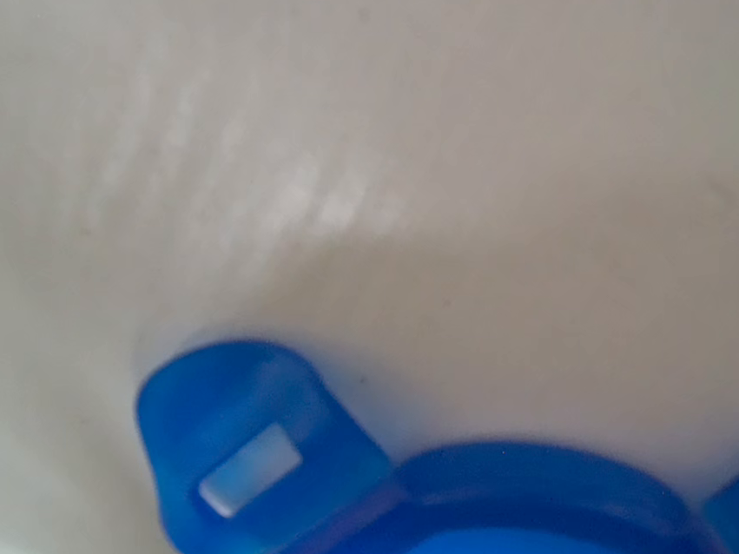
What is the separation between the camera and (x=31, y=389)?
0.087 m

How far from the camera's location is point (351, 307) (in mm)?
70

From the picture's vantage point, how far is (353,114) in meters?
0.061

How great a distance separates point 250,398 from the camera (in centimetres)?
7.6

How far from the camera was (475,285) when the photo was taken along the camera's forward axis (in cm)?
6.4

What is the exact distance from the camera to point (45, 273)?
79 mm

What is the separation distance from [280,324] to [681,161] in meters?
0.047

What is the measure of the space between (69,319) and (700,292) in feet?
0.242

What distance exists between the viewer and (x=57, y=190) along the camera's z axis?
0.074m

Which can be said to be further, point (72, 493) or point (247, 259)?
point (72, 493)

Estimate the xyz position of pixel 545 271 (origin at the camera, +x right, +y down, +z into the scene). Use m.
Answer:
(0.019, -0.001, 0.061)

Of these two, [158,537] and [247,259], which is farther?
[158,537]

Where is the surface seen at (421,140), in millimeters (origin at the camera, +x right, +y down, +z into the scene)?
(6, -12, 60)

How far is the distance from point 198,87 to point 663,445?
6.3 centimetres

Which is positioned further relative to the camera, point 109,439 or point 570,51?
point 109,439

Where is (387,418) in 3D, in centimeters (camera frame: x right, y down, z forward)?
(0.3, 1.7, 7.4)

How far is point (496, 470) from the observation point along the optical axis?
69 mm

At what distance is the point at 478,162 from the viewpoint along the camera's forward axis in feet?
0.195

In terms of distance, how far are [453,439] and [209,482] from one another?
0.106ft

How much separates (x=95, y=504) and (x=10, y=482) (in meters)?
0.012
